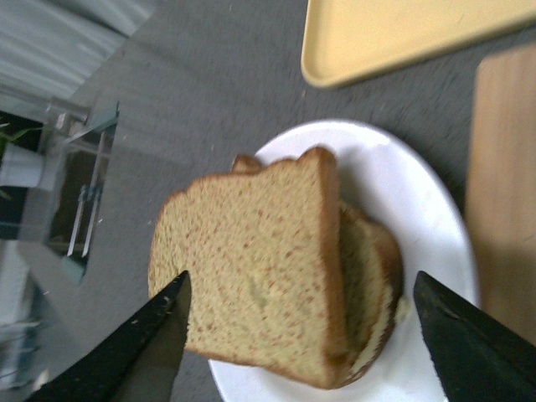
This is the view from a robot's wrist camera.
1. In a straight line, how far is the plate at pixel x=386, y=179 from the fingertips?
Approximately 8.9 cm.
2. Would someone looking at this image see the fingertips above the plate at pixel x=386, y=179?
No.
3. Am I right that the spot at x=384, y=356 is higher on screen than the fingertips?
No.
